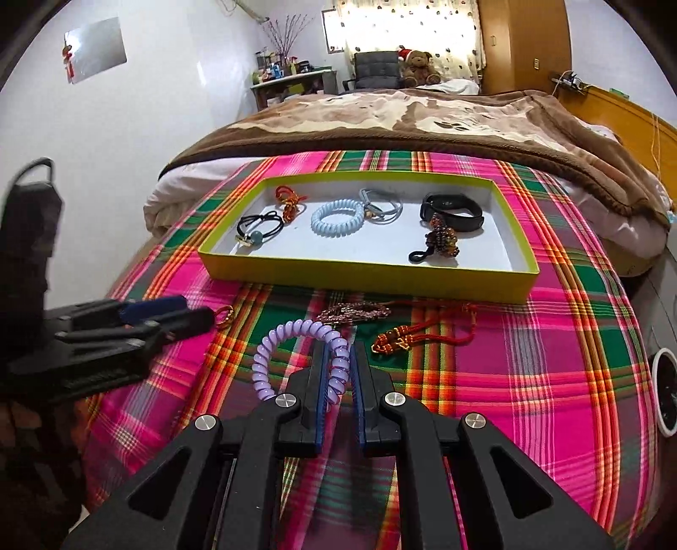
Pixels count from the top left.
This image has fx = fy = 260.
1. Determine whether pixel <430, 360> is positioned farther from the camera than the yellow tray at <368, 279>. True or false?
false
2. Please tell me the depth of pixel <243, 243> as seen from the camera. No need to be exact.
roughly 24 cm
3. Checking: how far is pixel <430, 360> from pixel <243, 243>? No need to be exact.
roughly 20 cm
4. I need to know which is nearer the camera, pixel <521, 168> or the beaded charm at <440, 241>.
the beaded charm at <440, 241>
5. How much is the distance from the yellow tray at <368, 279> to the beaded charm at <440, 241>? No need to be exact.
roughly 7 cm
